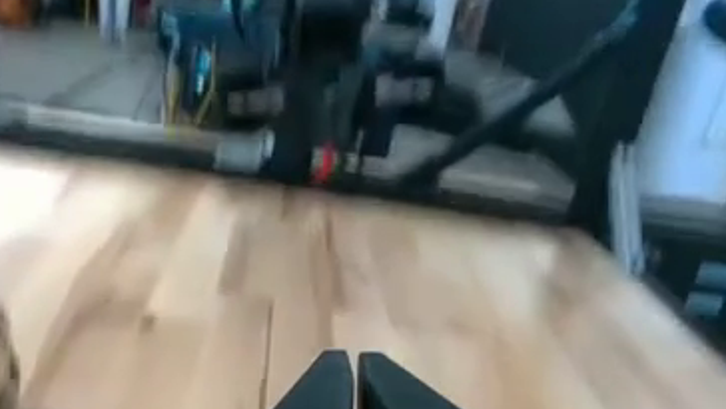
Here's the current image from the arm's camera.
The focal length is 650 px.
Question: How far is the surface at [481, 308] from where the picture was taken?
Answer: Estimated at 43.1 centimeters.

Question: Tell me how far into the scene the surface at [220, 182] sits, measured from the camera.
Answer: Somewhere near 52.7 centimeters.

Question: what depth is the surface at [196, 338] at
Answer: Its depth is about 33.8 centimeters.

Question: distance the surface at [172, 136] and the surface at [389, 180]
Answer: Estimated: 20.3 centimeters.

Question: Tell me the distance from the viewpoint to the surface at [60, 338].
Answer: Roughly 31.3 centimeters from the viewpoint.

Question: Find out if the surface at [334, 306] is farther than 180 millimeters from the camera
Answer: yep

